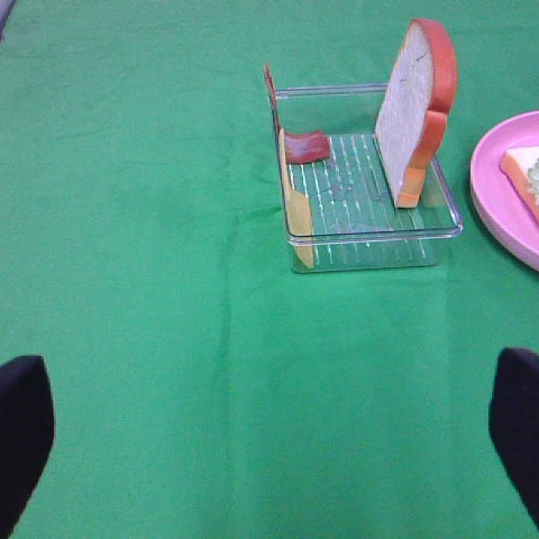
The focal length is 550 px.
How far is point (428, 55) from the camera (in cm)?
41.2
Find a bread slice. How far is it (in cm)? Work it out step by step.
Pixel: (411, 124)
Edges: (390, 188), (442, 26)
Size in the image = √((442 - 390)² + (188 - 26)²) = 170 px
Actual size ≈ 13.8 cm
Distance = focal length · actual size / size in the image = 550 · 13.8 / 170 = 44.6 cm
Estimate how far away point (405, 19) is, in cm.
70.6
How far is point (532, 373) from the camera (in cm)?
10.5
